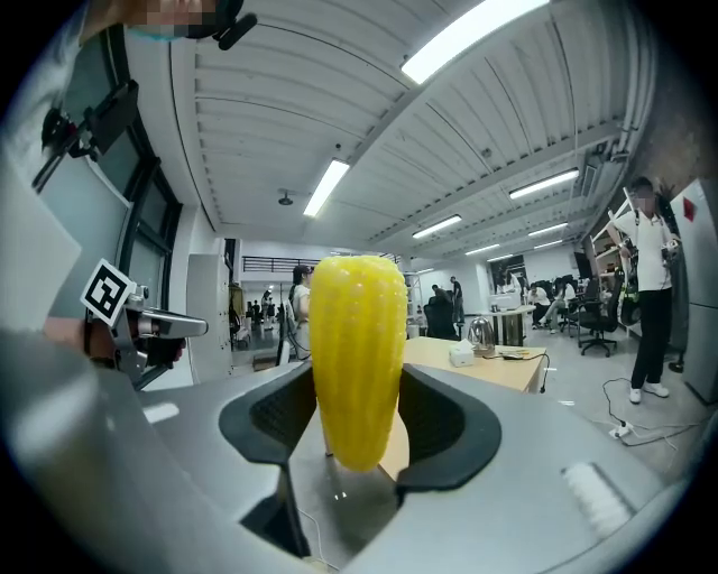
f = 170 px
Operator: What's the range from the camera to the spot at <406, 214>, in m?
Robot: 3.42 m
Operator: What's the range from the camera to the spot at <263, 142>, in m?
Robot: 1.41 m
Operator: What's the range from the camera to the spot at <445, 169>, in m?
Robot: 2.08 m
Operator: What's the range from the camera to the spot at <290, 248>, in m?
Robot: 5.69 m
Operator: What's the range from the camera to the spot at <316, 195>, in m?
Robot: 2.01 m
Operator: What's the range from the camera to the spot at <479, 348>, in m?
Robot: 0.76 m
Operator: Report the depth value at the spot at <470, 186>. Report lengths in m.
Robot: 2.33 m
